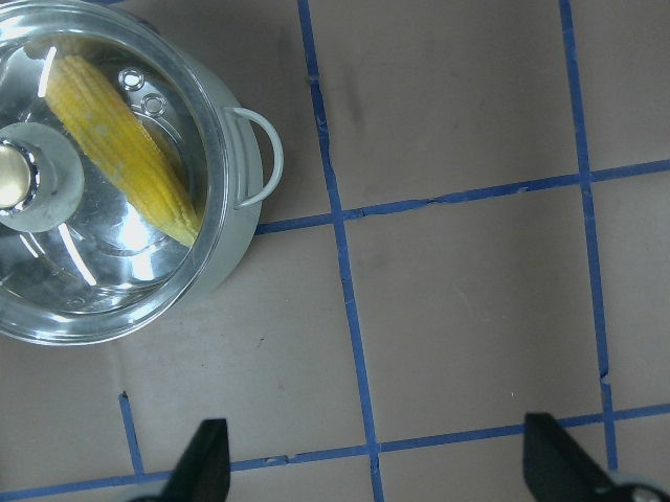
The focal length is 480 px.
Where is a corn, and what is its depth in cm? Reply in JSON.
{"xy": [85, 101], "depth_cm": 37.1}
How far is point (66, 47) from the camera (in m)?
0.369
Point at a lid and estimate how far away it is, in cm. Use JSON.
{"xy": [110, 131], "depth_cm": 37.4}
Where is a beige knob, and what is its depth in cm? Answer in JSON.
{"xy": [15, 167], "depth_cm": 27.9}
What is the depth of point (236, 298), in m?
0.482
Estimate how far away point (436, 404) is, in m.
0.486
